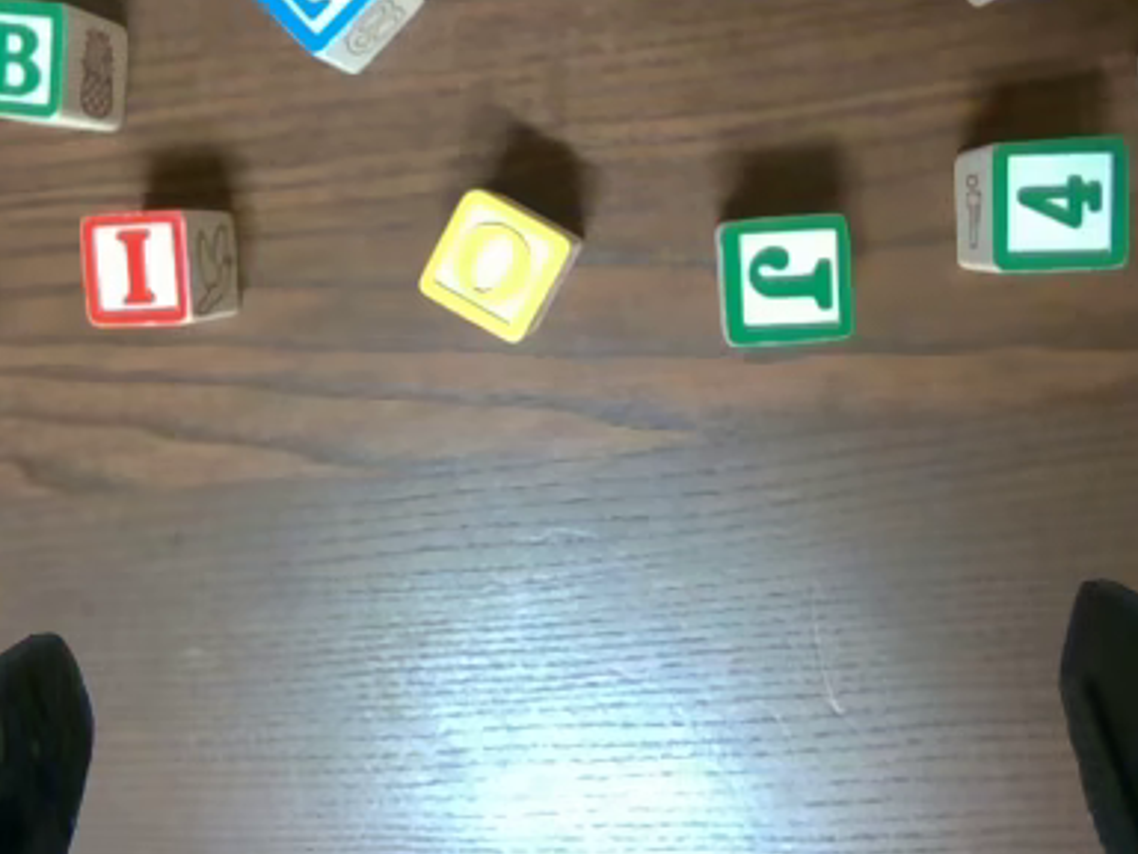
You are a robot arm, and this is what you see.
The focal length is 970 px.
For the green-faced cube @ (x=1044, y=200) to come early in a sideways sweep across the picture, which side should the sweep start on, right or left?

Right.

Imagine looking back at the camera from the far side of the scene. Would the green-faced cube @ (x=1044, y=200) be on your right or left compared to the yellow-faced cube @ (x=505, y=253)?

Left.

